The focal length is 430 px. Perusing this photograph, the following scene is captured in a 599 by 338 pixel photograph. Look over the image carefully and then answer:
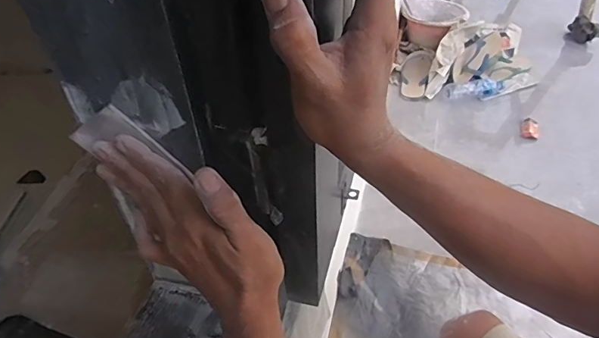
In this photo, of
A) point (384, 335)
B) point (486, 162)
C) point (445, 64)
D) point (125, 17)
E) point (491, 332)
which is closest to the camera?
point (125, 17)

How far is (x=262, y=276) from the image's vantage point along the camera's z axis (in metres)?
0.318

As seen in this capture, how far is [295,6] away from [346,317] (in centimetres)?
79.1

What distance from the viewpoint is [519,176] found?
1187 mm

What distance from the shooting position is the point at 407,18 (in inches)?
62.82

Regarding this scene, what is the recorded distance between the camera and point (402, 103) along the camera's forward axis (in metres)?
1.458

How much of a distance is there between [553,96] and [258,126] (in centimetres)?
147.8

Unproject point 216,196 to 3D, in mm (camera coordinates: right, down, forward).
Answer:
(-56, 19, 304)

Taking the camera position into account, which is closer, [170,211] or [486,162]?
[170,211]

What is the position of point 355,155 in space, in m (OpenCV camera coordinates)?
(0.036, -0.008, 0.276)

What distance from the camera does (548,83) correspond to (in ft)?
4.884

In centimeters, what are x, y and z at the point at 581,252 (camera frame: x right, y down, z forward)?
(19.4, 5.8, 28.2)

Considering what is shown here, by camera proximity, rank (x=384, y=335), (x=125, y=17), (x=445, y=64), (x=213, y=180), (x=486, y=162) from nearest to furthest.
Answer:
(x=125, y=17), (x=213, y=180), (x=384, y=335), (x=486, y=162), (x=445, y=64)

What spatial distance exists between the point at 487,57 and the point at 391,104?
17.45 inches

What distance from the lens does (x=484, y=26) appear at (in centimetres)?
159.5

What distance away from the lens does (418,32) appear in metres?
1.598

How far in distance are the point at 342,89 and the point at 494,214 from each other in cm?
13.8

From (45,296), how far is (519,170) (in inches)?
47.90

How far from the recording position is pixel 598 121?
137.8 centimetres

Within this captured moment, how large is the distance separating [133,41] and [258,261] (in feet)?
0.542

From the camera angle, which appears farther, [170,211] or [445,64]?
[445,64]

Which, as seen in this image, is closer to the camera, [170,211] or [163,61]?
[163,61]

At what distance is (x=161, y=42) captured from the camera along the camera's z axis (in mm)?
269
